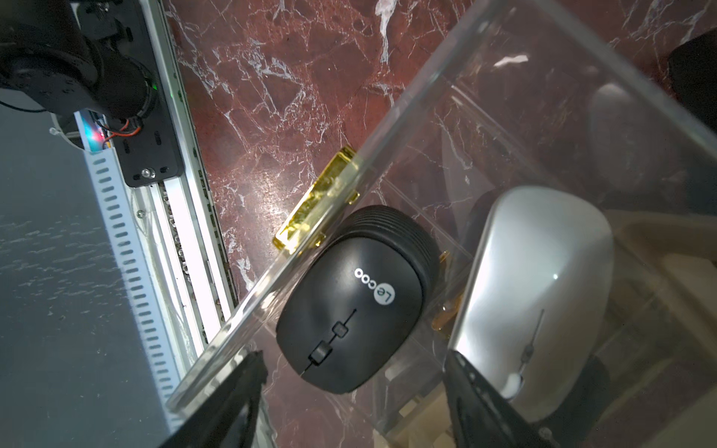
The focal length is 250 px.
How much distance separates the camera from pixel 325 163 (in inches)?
11.79

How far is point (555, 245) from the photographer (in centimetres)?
11.2

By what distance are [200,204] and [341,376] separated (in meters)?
0.276

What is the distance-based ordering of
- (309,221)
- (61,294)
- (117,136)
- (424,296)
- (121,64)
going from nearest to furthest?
(309,221), (424,296), (121,64), (117,136), (61,294)

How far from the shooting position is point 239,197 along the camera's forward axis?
1.014ft

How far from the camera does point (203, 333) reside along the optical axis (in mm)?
337

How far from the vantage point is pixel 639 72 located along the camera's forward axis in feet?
0.890

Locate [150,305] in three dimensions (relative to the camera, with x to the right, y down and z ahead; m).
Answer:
(-0.263, 0.104, 0.328)

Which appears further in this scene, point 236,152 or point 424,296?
point 236,152

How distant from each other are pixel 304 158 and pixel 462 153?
18.4 centimetres

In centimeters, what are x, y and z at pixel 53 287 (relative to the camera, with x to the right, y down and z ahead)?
(-39.0, 8.2, 32.9)

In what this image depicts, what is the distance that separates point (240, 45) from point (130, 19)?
12.6cm

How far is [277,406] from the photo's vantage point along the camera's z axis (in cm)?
33.4

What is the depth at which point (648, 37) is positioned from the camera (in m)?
0.268

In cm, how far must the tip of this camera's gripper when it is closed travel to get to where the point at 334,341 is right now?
2.8

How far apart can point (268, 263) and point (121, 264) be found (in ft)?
0.629

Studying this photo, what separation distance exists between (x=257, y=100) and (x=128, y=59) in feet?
0.451

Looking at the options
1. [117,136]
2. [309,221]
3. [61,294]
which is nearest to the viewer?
[309,221]

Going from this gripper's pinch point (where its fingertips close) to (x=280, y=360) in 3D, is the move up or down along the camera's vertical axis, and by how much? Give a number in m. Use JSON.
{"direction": "down", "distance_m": 0.119}

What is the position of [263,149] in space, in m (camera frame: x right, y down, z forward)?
(-0.107, -0.079, 0.302)

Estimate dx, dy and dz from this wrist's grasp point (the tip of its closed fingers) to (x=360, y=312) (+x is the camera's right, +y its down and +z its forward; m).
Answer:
(0.003, -0.011, 0.021)

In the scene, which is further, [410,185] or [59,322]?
[59,322]

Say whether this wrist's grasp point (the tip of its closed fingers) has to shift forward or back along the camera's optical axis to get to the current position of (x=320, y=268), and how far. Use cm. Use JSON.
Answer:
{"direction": "forward", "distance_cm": 2.6}

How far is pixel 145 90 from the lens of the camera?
0.917 feet

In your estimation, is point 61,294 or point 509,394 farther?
point 61,294

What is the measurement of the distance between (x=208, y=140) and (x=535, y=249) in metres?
0.335

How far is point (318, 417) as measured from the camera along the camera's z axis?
33.2 cm
